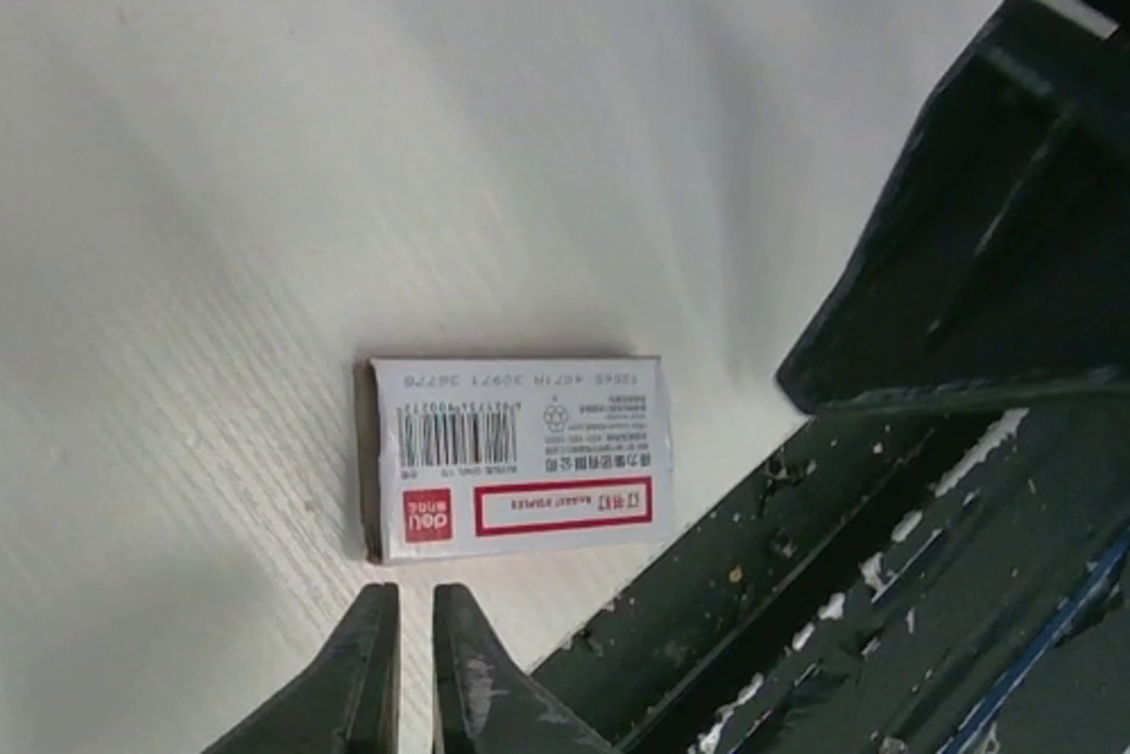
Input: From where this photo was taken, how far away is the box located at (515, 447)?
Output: 19.5 centimetres
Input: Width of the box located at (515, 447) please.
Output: 3.8 centimetres
